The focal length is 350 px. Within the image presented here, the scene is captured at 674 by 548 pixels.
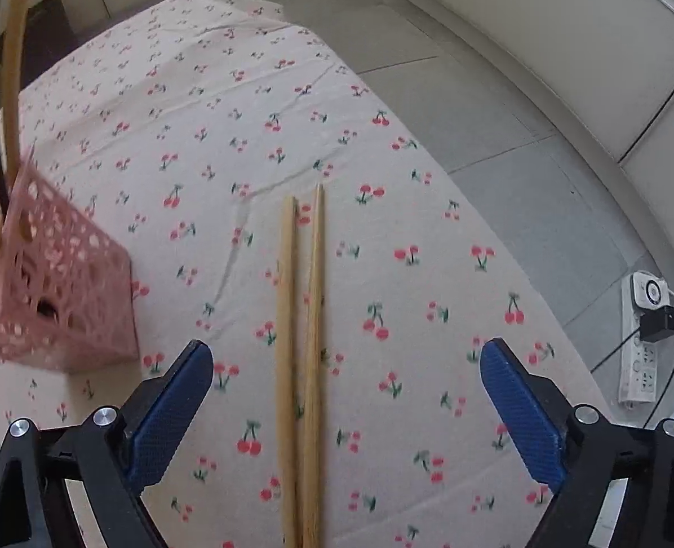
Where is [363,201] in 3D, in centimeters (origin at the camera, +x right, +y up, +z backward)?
(1.5, 4.2, -19.8)

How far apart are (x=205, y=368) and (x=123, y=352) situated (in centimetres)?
8.4

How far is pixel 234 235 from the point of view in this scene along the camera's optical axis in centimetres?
19.3

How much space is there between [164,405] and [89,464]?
0.029 m

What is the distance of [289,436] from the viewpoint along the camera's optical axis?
0.495 ft

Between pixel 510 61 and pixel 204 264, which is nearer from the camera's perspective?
pixel 204 264

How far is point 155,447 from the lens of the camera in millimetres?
71

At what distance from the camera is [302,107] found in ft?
0.753

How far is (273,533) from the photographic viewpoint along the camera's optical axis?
0.440 ft

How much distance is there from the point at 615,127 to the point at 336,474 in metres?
0.609

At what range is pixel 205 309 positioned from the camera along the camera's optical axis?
0.583 feet

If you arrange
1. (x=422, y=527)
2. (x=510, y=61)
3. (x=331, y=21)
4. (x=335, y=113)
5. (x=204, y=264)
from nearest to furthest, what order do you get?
(x=422, y=527), (x=204, y=264), (x=335, y=113), (x=510, y=61), (x=331, y=21)

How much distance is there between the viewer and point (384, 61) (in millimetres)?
631

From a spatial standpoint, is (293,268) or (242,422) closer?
(242,422)

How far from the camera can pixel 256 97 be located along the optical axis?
23.6 cm

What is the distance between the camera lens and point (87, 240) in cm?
14.4

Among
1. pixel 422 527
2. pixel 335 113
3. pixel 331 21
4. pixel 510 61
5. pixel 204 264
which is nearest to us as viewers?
pixel 422 527

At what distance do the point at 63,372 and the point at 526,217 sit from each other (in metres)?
0.590

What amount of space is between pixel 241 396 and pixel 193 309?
0.176 ft

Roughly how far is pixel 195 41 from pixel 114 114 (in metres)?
0.107

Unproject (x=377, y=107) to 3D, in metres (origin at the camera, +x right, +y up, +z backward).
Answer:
(0.029, 0.120, -0.229)

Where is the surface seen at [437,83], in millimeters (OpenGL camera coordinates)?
(200, 380, -602)

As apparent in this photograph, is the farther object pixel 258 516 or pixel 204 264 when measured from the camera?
pixel 204 264
